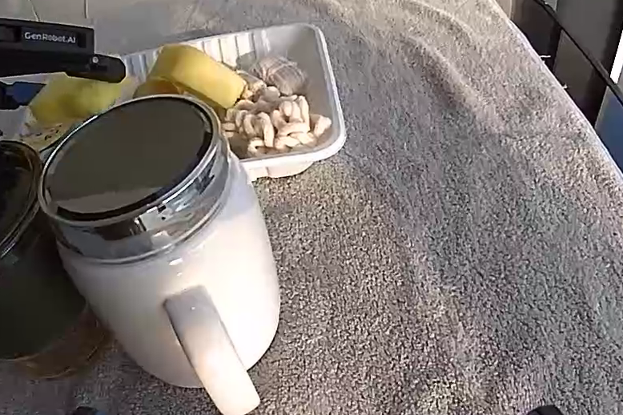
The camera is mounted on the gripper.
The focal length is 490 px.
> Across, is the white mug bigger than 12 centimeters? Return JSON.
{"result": false}
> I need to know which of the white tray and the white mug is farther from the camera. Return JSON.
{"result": "white tray"}
